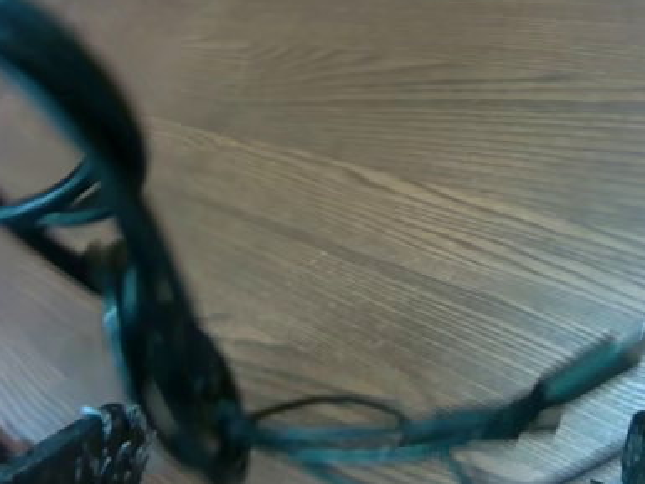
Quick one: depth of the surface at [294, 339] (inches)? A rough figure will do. It's 17 in away.
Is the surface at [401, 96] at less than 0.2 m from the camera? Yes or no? no
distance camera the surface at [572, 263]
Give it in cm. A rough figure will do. It's 35 cm away.
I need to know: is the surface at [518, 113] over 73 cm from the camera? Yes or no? no
